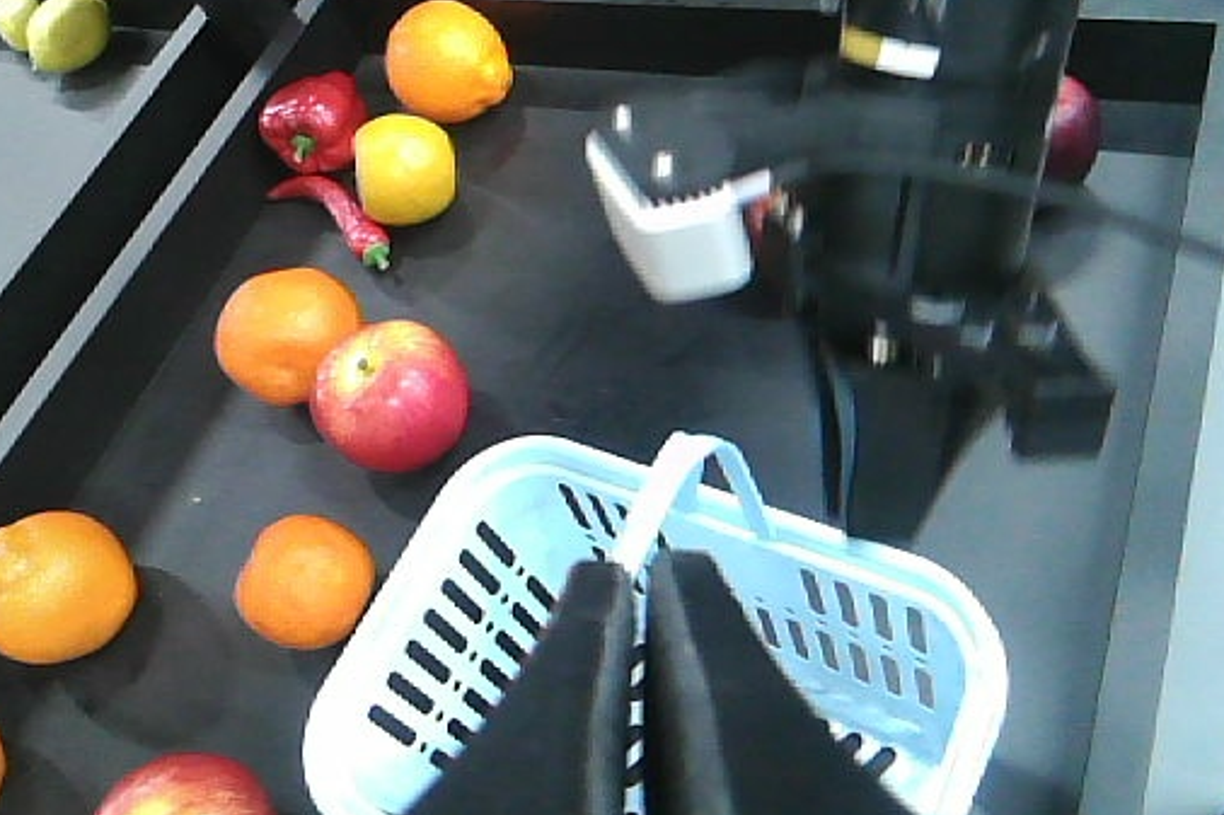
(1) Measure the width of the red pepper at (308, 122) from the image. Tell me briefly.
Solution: About 82 millimetres across.
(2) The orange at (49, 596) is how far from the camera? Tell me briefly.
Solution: The orange at (49, 596) sits about 710 millimetres away.
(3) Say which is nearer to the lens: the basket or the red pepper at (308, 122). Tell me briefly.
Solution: It's the basket.
